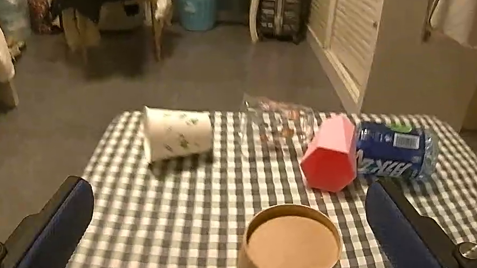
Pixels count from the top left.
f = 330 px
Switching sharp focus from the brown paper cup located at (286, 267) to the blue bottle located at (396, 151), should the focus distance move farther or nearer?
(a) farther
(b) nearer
(a)
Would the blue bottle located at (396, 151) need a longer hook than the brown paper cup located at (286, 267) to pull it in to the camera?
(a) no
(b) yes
(b)
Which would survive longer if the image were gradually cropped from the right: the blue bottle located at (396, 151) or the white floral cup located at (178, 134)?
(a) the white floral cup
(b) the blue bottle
(a)
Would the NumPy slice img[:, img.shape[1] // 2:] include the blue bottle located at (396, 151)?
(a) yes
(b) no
(a)
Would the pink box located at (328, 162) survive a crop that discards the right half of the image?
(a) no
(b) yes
(a)
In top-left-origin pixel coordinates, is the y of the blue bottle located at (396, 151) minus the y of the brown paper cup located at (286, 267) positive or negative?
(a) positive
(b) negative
(b)
